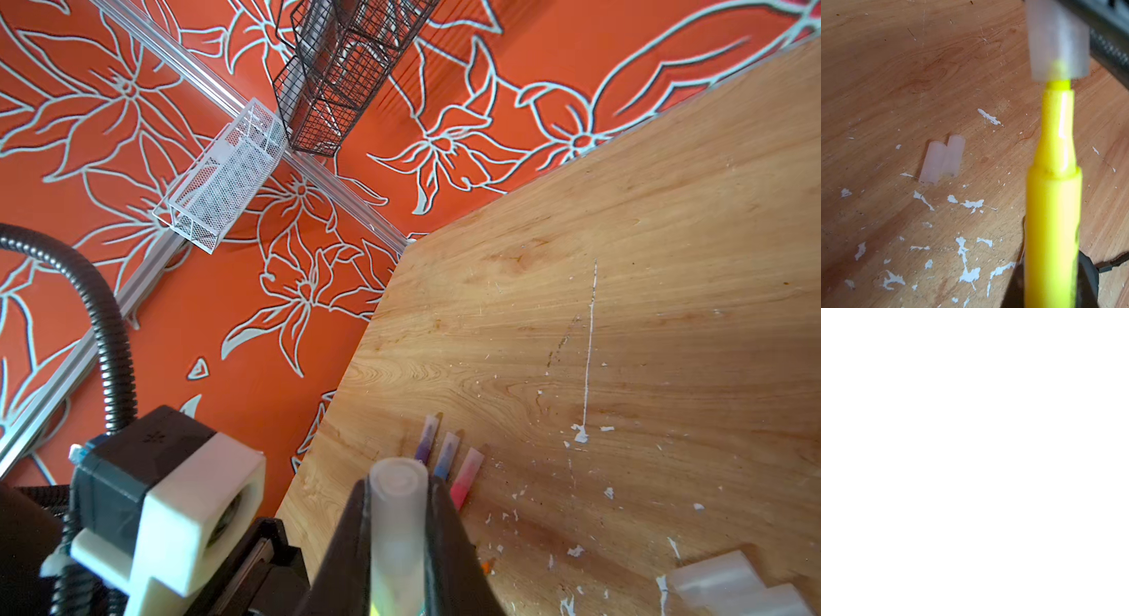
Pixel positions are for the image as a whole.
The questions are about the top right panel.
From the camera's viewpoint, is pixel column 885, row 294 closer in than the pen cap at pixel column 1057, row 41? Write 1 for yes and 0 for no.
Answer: 0
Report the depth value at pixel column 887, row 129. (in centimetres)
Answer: ~25.3 cm
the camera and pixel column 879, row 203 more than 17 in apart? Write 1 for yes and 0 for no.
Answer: 0
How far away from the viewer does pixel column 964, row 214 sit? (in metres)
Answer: ~0.236 m
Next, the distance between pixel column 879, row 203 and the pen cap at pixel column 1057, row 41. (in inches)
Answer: ~8.3 in
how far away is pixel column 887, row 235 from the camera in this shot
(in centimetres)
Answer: ~22.4 cm
